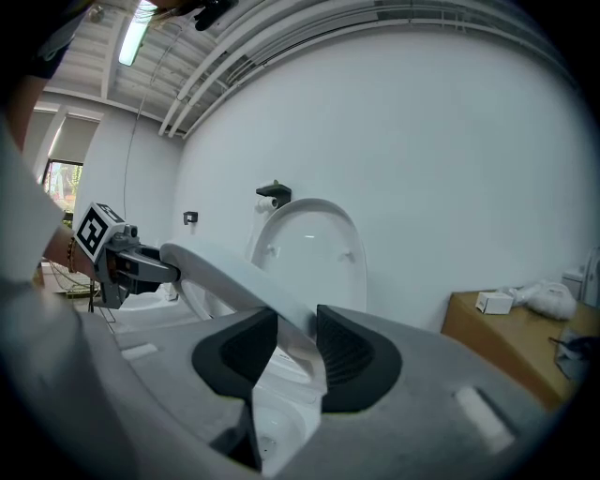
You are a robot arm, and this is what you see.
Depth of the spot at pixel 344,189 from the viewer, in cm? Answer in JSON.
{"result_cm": 58.0}
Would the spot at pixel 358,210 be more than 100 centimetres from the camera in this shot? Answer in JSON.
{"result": false}
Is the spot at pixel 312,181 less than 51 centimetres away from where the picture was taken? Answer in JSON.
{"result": false}
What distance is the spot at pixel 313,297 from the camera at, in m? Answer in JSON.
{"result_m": 0.398}
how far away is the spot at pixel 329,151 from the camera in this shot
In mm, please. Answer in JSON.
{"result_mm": 613}
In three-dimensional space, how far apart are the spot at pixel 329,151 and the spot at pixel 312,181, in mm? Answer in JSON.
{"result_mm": 170}
